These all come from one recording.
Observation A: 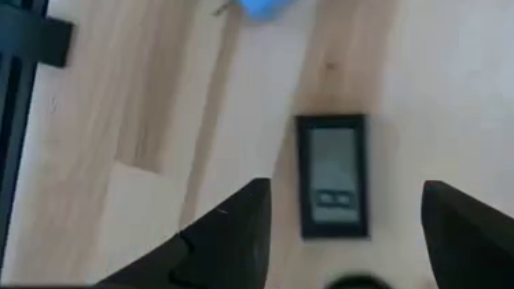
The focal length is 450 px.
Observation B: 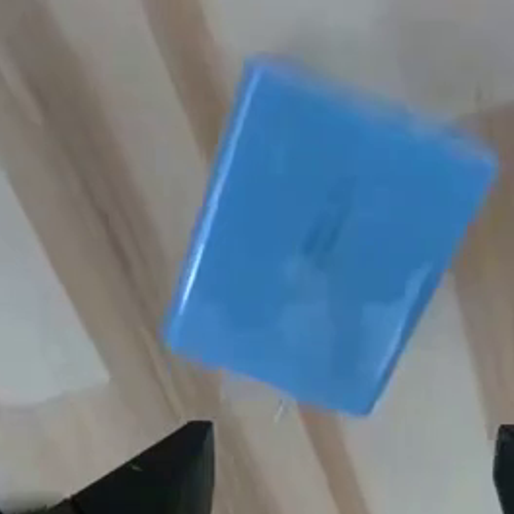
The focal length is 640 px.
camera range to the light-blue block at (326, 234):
106 mm
